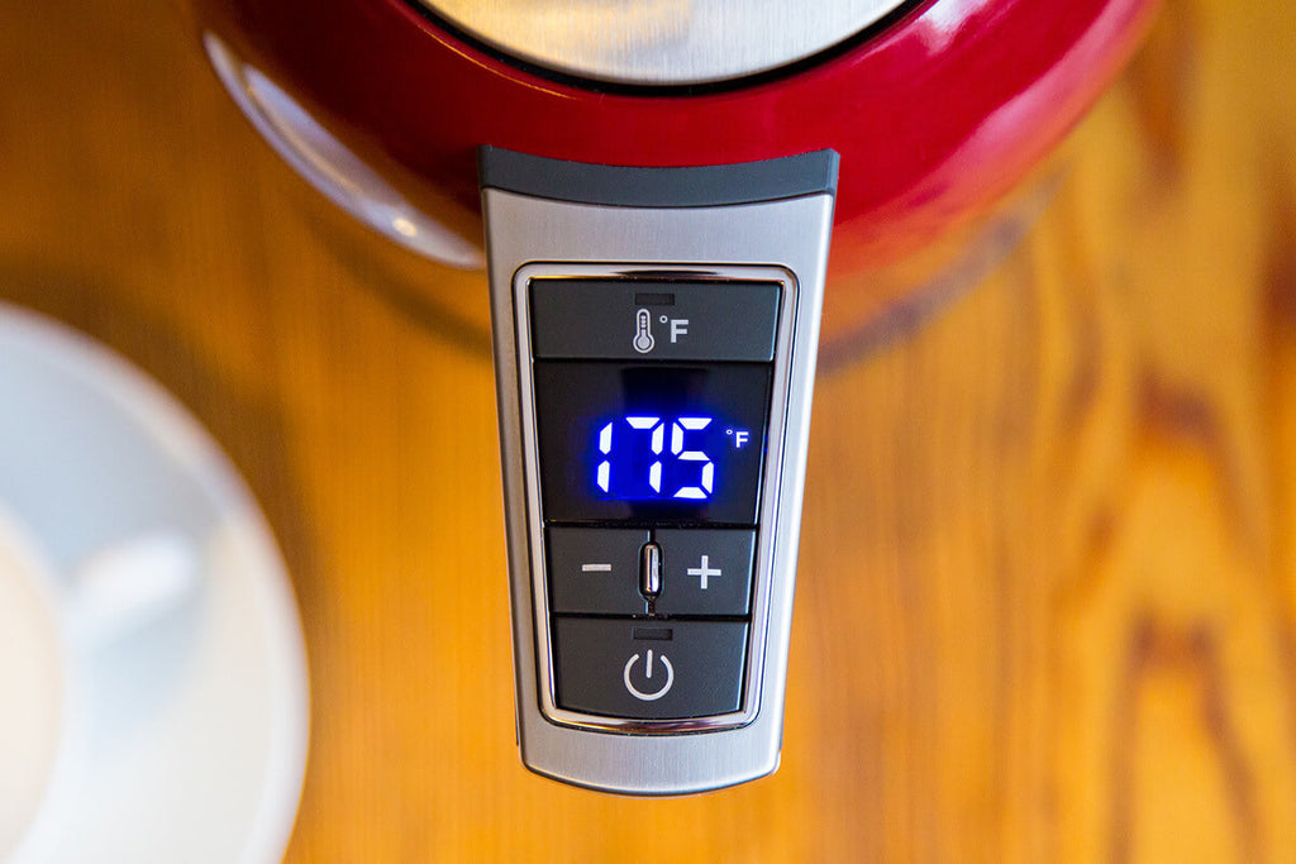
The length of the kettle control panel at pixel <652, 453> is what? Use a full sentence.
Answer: The estimate for the length of the kettle control panel at pixel <652, 453> is 95 millimeters.
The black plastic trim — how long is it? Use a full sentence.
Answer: Physically, the black plastic trim is about 53 millimeters in length.
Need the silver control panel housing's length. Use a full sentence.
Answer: The object referred to as the silver control panel housing is roughly 90 millimeters long.
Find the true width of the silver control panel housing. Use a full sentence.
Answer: A gripper closing on the silver control panel housing needs an opening of about 46 millimeters.
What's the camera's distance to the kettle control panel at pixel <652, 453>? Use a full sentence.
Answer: The image puts the kettle control panel at pixel <652, 453> at a depth of 258 millimeters.
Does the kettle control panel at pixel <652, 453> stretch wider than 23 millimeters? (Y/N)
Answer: Y
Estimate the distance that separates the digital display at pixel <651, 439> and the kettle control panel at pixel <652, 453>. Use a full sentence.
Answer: Taking depth into account, the digital display at pixel <651, 439> and the kettle control panel at pixel <652, 453> are 2 millimeters apart.
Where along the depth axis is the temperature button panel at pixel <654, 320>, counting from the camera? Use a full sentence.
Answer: Judging by eye, the temperature button panel at pixel <654, 320> is 254 millimeters from the camera.
